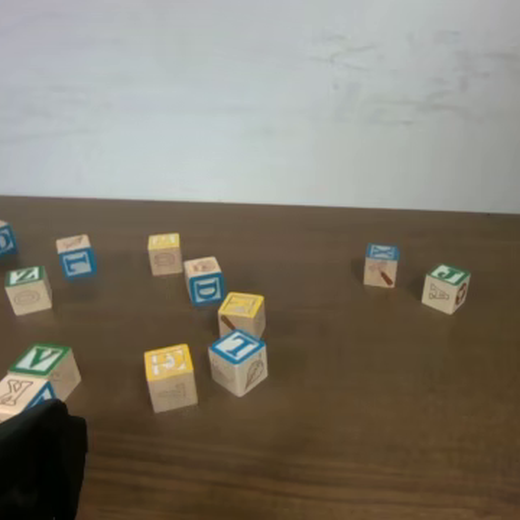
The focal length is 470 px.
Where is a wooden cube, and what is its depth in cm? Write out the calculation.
Position in the image: (168, 361)
Opposite edges: (164, 349), (177, 408)
Span in the image = √((177 − 164)² + (408 − 349)²) = 60 px
Actual span ≈ 4.2 cm
Distance from the camera = focal length × actual span / span in the image = 470 × 4.2 / 60 = 32.9 cm
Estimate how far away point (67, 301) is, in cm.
44.1
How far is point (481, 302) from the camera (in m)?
0.446
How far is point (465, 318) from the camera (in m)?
0.424
